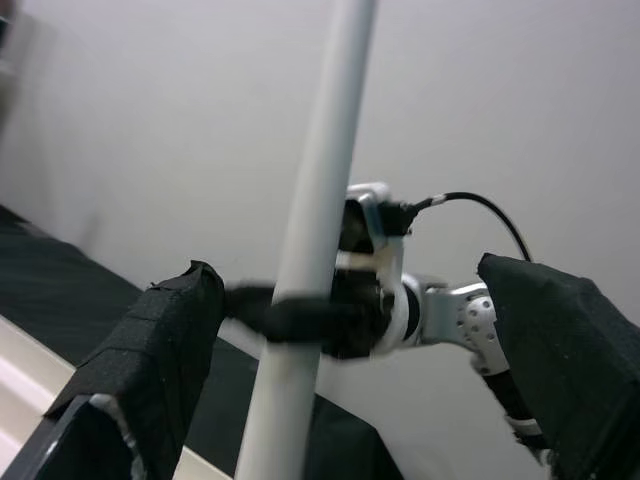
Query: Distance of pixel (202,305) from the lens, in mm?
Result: around 86 mm
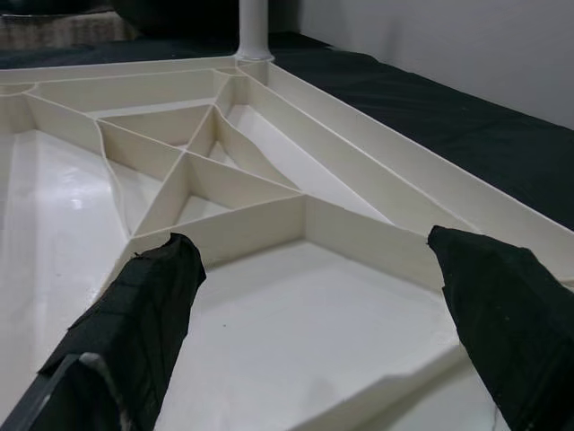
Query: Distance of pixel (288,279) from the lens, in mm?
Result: around 203 mm
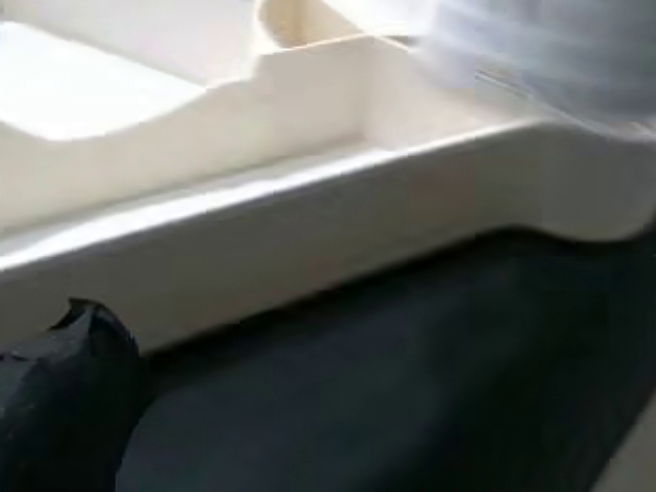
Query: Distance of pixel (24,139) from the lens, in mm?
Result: around 178 mm
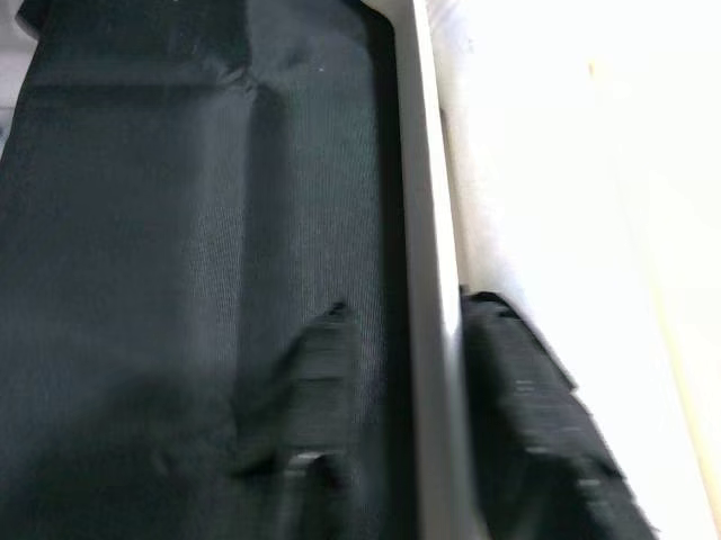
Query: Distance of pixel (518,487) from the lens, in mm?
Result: around 62 mm
